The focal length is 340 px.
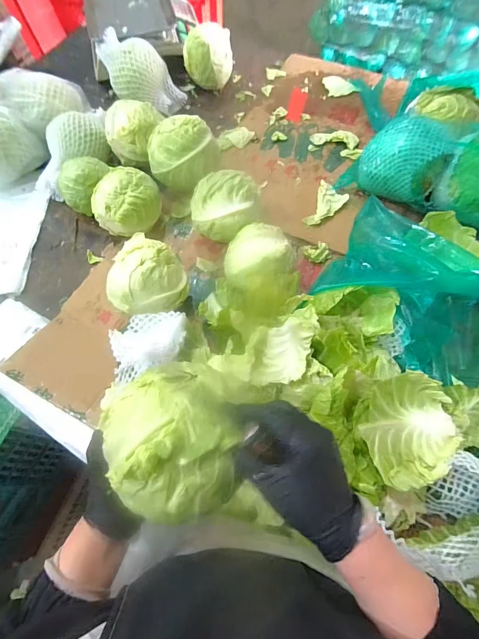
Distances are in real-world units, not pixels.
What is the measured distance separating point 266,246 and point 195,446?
15.96 inches

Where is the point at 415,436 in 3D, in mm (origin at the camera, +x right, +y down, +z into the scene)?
(270, 179, 520)

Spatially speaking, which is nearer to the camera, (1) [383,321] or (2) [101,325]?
(1) [383,321]

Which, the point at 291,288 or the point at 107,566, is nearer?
the point at 107,566

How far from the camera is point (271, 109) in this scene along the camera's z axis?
950mm

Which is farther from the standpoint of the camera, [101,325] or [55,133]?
[55,133]

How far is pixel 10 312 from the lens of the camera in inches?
26.91

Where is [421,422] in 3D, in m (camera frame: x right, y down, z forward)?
(0.280, 0.158, 0.520)

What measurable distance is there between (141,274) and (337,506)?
446mm

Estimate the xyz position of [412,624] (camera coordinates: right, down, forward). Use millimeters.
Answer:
(132, 233, 259)

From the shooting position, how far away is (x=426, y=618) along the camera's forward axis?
0.860ft

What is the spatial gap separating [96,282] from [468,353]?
0.736 m

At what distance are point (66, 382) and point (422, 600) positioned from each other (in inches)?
22.66

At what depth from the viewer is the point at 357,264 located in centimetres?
63.1

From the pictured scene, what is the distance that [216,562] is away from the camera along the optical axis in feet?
1.035

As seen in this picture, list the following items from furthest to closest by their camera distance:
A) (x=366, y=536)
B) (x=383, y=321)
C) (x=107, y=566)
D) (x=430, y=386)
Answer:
(x=383, y=321) → (x=430, y=386) → (x=107, y=566) → (x=366, y=536)

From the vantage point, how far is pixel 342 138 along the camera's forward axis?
86.5 cm

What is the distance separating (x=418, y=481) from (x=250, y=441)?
31.5cm

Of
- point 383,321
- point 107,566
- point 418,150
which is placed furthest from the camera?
point 418,150

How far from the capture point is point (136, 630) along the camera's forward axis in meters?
0.230

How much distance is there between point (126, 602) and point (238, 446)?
14.0 centimetres

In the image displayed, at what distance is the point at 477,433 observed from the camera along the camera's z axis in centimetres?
55.8

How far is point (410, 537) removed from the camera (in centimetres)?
50.6
